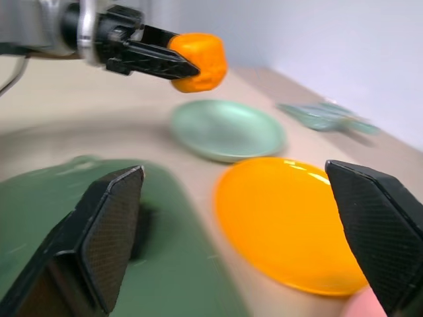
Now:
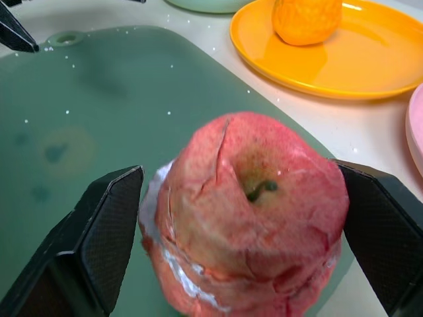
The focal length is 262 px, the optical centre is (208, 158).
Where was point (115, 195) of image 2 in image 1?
on the gripper
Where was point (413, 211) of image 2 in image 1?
on the gripper
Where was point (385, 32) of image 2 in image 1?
hidden
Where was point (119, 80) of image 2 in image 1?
hidden
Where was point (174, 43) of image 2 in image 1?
[169, 186]
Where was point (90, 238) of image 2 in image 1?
on the gripper
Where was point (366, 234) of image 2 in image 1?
on the gripper
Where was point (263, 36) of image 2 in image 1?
[246, 194]
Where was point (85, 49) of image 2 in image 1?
[96, 177]
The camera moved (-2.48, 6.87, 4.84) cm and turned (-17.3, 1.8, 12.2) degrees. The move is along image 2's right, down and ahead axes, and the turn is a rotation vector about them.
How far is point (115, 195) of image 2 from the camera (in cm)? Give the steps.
Same point in image 1: it moves with the camera, so can't triangulate
Depth ≈ 7.3 cm
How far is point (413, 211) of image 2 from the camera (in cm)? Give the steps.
Same point in image 1: it moves with the camera, so can't triangulate
Depth ≈ 6.2 cm
